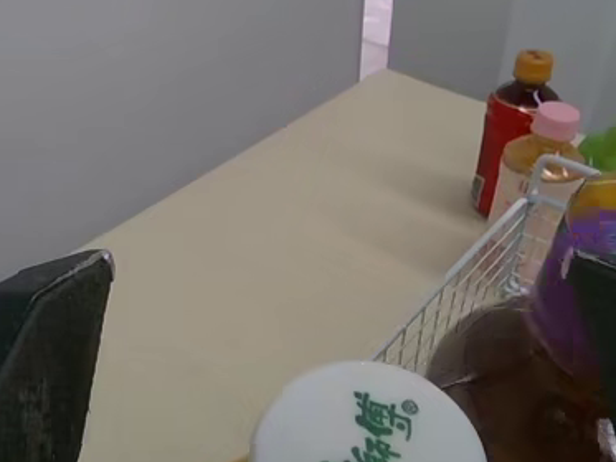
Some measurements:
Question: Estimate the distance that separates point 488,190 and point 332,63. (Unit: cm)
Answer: About 45.5 centimeters, straight-line.

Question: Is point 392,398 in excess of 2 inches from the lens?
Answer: yes

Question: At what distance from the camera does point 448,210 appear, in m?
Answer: Somewhere near 0.609 meters.

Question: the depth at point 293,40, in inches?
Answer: The depth is 34.0 inches.

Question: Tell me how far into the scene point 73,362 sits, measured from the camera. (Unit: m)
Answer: Estimated at 0.081 meters.

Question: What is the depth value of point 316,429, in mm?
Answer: Roughly 81 millimeters from the viewpoint.

